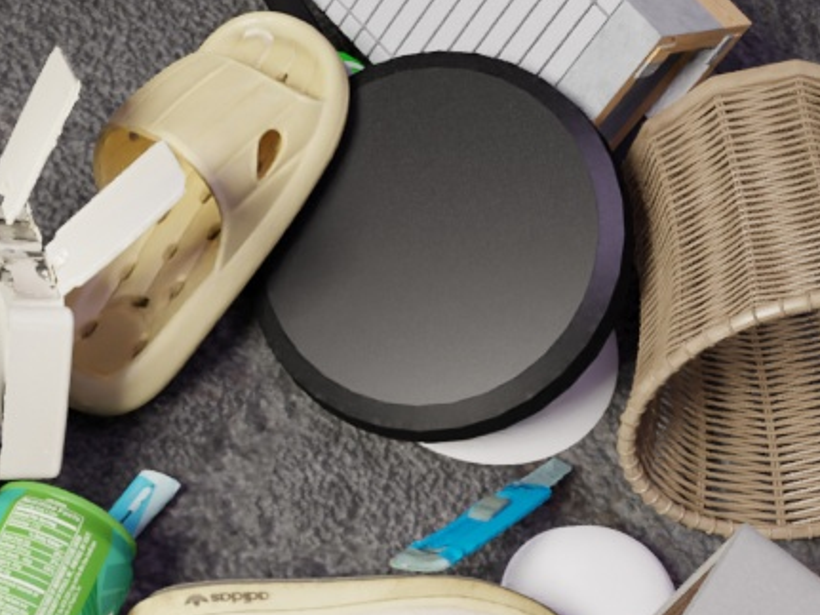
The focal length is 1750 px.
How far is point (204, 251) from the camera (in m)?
0.906
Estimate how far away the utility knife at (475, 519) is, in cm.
95.7
